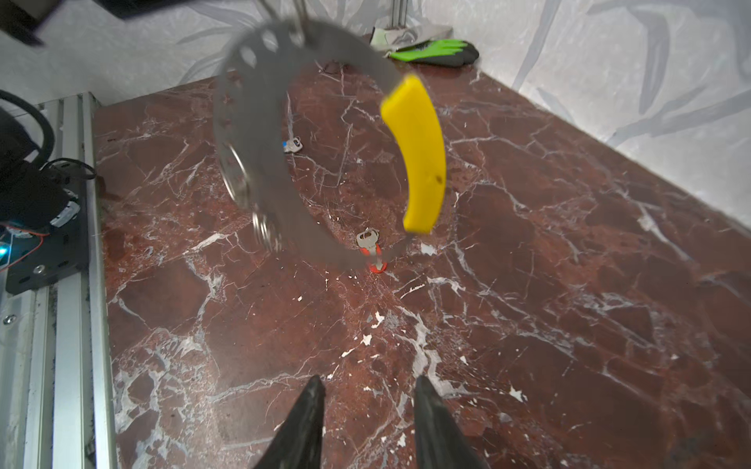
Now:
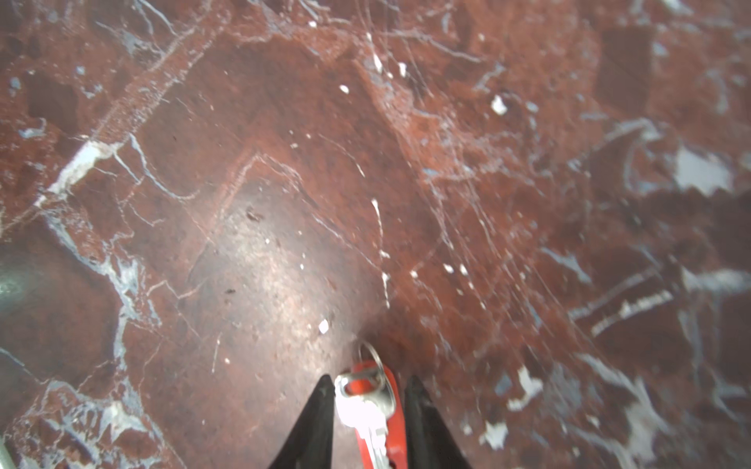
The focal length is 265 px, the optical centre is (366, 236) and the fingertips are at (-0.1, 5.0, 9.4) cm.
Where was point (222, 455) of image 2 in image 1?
[241, 359]
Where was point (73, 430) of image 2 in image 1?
[159, 353]
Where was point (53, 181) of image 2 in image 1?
[194, 245]
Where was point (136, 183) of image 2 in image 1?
[232, 247]
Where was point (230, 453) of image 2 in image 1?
[245, 358]
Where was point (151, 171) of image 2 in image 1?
[240, 243]
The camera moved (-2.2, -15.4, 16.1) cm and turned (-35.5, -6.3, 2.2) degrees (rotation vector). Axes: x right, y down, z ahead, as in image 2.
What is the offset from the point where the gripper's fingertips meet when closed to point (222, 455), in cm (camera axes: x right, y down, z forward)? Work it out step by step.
Same point in image 1: (241, 359)
Lens distortion: small
With the camera's turn undone = (241, 359) rotated by (35.5, 6.3, -2.2) degrees = (285, 189)
Parallax in y = 189 - 455 = -266 px
Pixels from centre = 189 - 236 = -47 px
Depth = (focal length * move down - pixels from centre * move ahead) / parallax = (265 * (-15.4) - (-47) * 16.1) / (-266) = (-4081 - (-756.7)) / (-266) = -3324.3 / (-266) = 12.5 cm
Right of the camera ~ -6.8 cm
Down from the camera ~ 9.7 cm
From the fingertips = (right, down, depth) - fingertips = (-6.8, 9.7, 12.5) - (-0.1, 5.0, 9.4) = (-6.7, 4.7, 3.1) cm
If I closed now, would that point be between the fingertips? no
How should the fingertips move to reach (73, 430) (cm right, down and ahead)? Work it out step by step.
Same point in image 1: (159, 353)
Lens distortion: small
With the camera's turn undone = (159, 353) rotated by (35.5, 6.3, -2.2) degrees = (216, 185)
Parallax in y = 185 - 430 = -245 px
Pixels from centre = 185 - 236 = -51 px
Depth = (focal length * move down - pixels from centre * move ahead) / parallax = (265 * (-15.4) - (-51) * 16.1) / (-245) = (-4081 - (-821.1)) / (-245) = -3259.9 / (-245) = 13.3 cm
Right of the camera ~ -14.8 cm
Down from the camera ~ 9.2 cm
From the fingertips = (right, down, depth) - fingertips = (-14.8, 9.2, 13.3) - (-0.1, 5.0, 9.4) = (-14.7, 4.2, 3.9) cm
If I closed now, would that point be between the fingertips? no
